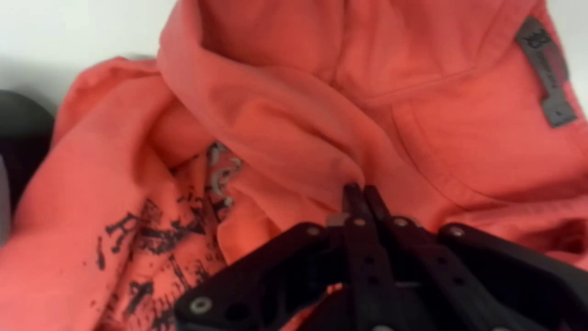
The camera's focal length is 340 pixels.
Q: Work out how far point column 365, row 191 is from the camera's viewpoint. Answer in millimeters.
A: 160
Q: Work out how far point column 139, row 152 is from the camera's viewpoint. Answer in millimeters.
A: 178
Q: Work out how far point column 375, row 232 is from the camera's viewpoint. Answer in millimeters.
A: 121
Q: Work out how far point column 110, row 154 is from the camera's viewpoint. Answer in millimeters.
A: 173
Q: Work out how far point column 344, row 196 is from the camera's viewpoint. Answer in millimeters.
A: 159
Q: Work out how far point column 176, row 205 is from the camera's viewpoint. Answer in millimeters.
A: 188
